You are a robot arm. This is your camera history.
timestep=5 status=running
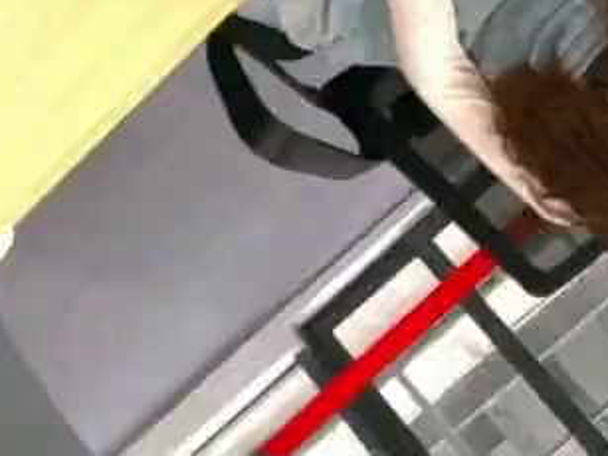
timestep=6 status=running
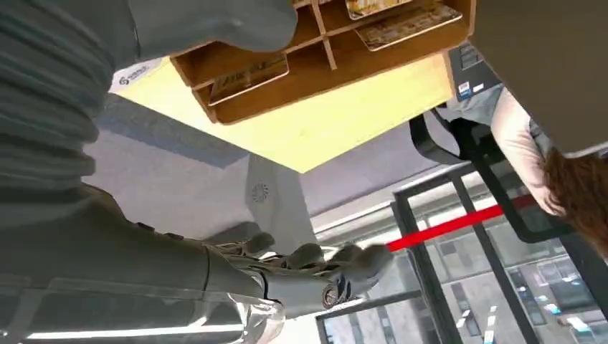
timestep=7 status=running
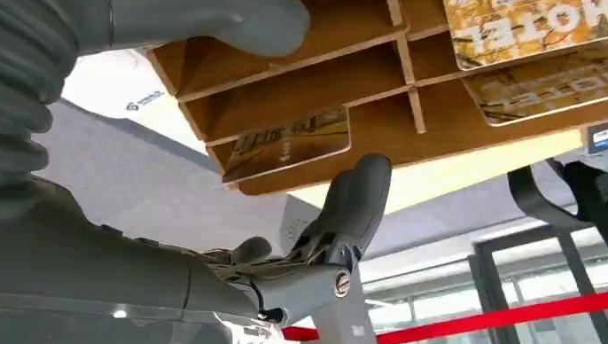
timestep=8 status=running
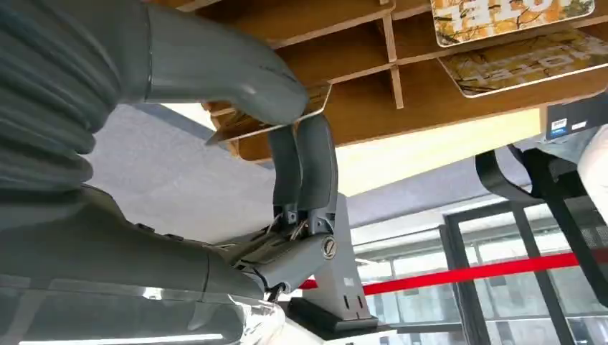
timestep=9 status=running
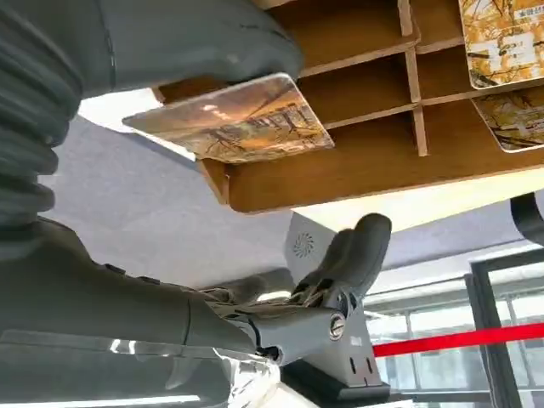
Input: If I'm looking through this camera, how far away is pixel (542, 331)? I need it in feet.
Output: Pixel (542, 331) has a depth from the camera of 3.5 feet.
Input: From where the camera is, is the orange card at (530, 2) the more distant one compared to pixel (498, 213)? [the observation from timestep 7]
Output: No.
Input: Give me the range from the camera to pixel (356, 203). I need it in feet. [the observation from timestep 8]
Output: The estimated depth of pixel (356, 203) from the camera is 9.5 feet.
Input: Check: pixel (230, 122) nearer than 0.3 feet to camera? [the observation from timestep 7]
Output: No.
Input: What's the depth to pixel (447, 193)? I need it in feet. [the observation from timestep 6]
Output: The camera is separated from pixel (447, 193) by 10.9 feet.
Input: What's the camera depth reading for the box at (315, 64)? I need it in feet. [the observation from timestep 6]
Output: Along the camera's viewing axis, the box at (315, 64) is 0.8 feet out.
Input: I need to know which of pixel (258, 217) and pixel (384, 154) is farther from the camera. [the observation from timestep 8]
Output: For pixel (258, 217) versus pixel (384, 154), the deeper object is pixel (258, 217).
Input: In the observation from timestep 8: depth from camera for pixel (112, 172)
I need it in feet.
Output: The distance from the camera to pixel (112, 172) is 6.6 feet.
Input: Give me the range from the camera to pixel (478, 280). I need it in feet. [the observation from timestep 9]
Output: Measured from the camera, pixel (478, 280) is 9.7 feet away.
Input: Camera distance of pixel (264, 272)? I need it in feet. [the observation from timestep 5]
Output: Seen from the camera, pixel (264, 272) lies at a depth of 10.3 feet.
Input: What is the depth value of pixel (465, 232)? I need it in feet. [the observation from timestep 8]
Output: Judging by eye, pixel (465, 232) is 10.5 feet from the camera.
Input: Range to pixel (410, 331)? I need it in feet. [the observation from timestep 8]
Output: The z-distance from the camera to pixel (410, 331) is 10.5 feet.
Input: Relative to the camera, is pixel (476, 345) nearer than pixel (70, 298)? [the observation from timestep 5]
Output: No.
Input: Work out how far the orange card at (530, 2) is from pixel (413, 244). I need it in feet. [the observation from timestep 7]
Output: Taking depth into account, the orange card at (530, 2) and pixel (413, 244) are 10.7 feet apart.
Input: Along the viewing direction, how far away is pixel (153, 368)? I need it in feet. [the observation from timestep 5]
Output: In camera coordinates, pixel (153, 368) has a depth of 10.4 feet.
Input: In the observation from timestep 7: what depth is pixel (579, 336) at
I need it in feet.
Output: Along the camera's viewing axis, pixel (579, 336) is 8.8 feet out.
